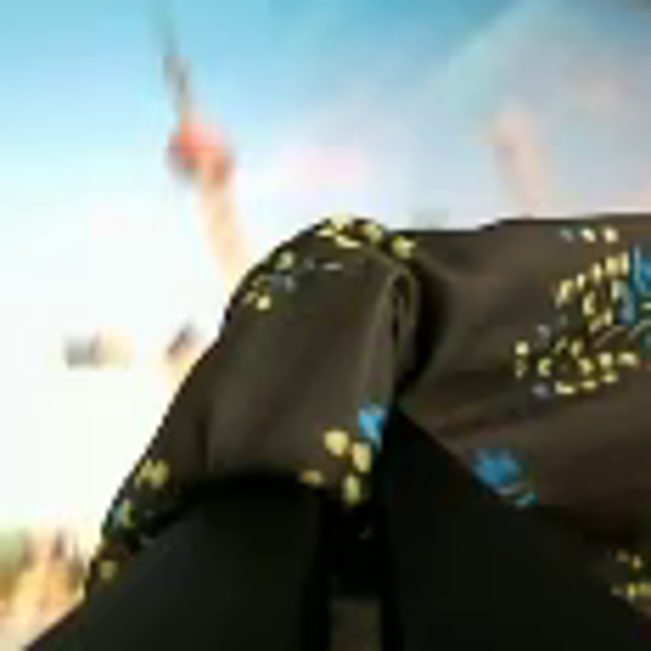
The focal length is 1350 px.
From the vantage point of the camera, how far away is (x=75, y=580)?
0.666m

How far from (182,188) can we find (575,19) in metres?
0.475

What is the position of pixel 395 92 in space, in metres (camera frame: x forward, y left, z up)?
(0.973, -0.051, 0.169)

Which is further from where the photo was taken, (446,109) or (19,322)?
(446,109)

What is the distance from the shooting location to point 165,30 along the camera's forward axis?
34.58 inches

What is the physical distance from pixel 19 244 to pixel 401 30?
0.395 metres

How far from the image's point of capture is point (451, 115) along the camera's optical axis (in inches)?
39.10

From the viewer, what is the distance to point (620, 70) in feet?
3.747

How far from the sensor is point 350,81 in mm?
952

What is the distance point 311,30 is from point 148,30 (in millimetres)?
136

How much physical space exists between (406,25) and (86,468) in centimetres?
47.8

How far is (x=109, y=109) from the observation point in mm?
821

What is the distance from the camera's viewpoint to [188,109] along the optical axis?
0.856 metres

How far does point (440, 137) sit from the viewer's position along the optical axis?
3.196 ft

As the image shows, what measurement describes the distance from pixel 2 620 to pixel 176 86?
37.1cm

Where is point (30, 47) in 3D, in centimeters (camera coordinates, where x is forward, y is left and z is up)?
(81.1, 17.9, 16.9)

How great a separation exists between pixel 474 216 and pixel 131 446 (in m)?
0.344

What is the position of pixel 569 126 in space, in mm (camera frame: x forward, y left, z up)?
(1063, -193, 158)

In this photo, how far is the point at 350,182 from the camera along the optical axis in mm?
903
